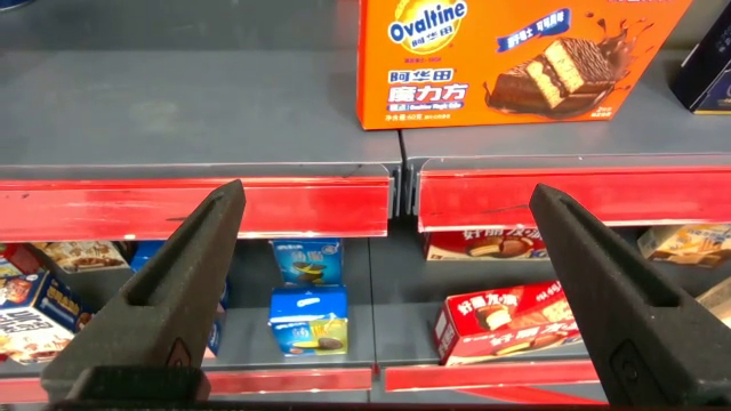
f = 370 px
How far from the camera would you say the orange cardboard box seen at [503, 57] is?
Options: 423 millimeters | 212 millimeters | 107 millimeters
212 millimeters
At what distance from the camera does the surface at [235, 207] appear?
Options: 445 millimeters | 226 millimeters | 878 millimeters | 115 millimeters
115 millimeters
i need the depth for the red plastic edge strip seen at [308, 206]
Options: 374 millimeters | 93 millimeters | 148 millimeters | 235 millimeters
235 millimeters
What depth would a depth sensor at the camera report for the surface at [685, 101]?
Options: 172 millimeters | 265 millimeters
265 millimeters
